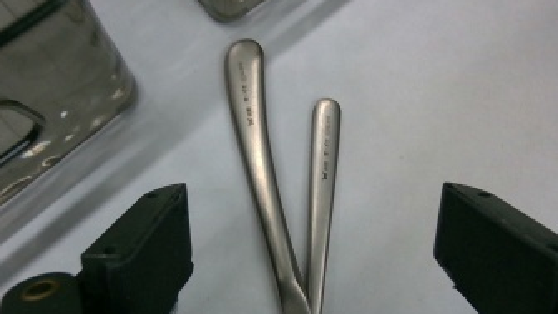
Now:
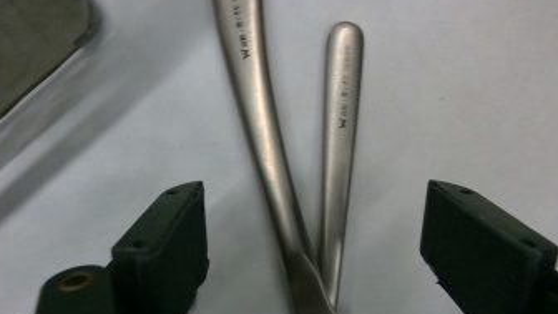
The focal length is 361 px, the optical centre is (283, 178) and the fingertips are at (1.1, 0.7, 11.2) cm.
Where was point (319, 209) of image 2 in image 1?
[306, 244]
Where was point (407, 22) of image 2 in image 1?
[373, 99]
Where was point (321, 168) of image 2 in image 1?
[308, 212]
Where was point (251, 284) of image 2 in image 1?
[245, 302]
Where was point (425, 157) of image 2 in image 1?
[389, 203]
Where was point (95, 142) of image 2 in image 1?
[127, 186]
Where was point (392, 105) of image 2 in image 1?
[363, 162]
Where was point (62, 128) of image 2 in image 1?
[100, 175]
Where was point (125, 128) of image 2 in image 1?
[151, 176]
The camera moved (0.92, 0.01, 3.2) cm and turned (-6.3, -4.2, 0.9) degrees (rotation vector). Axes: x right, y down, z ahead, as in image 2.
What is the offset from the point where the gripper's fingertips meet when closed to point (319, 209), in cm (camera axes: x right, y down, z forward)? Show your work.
Match in image 1: (306, 244)
Lens distortion: small
Without the rotation = (306, 244) rotated by (6.3, 4.2, -0.9) degrees = (333, 203)
Disparity in x = 333 - 319 = 14 px
Pixels from centre = 333 - 283 = 50 px
Depth = (focal length × move right - pixels from centre × move ahead) / disparity = (361 × 0.92 - 50 × 3.2) / 14 = (332.12 - 160) / 14 = 172.12 / 14 = 12.3 cm
Right of the camera = (x - centre x) × depth / focal length = (319 - 283) × 12.3 / 361 = 1.2 cm
Down from the camera = (y - centre y) × depth / focal length = (209 - 178) × 12.3 / 361 = 1.1 cm
From the fingertips = (right, down, depth) - fingertips = (1.2, 1.1, 12.3) - (1.1, 0.7, 11.2) = (0.1, 0.4, 1.1) cm
Between the fingers? maybe
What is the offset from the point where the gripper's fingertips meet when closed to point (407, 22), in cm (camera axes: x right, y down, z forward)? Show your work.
Match in image 1: (373, 99)
Lens distortion: small
Without the rotation = (373, 99) rotated by (6.3, 4.2, -0.9) degrees = (403, 52)
Disparity in y = 52 - 22 = 30 px
Pixels from centre = 52 - 178 = -126 px
Depth = (focal length × move down - pixels from centre × move ahead) / disparity = (361 × 0.01 - (-126) × 3.2) / 30 = (3.61 - (-403.2)) / 30 = 406.81 / 30 = 13.6 cm
Right of the camera = (x - centre x) × depth / focal length = (407 - 283) × 13.6 / 361 = 4.7 cm
Down from the camera = (y - centre y) × depth / focal length = (22 - 178) × 13.6 / 361 = -5.9 cm
From the fingertips = (right, down, depth) - fingertips = (4.7, -5.9, 13.6) - (1.1, 0.7, 11.2) = (3.6, -6.6, 2.4) cm
Between the fingers? no
